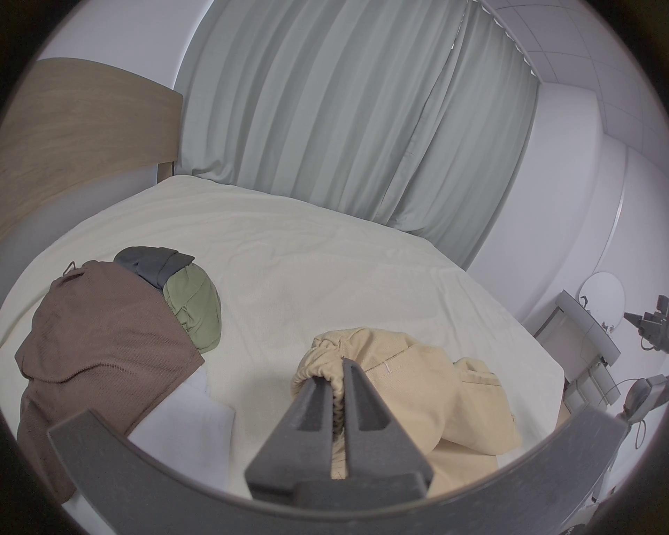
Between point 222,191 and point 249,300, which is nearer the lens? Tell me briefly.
Going with point 249,300.
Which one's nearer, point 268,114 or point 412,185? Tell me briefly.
Should be point 268,114.
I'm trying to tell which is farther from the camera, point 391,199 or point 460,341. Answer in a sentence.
That's point 391,199.
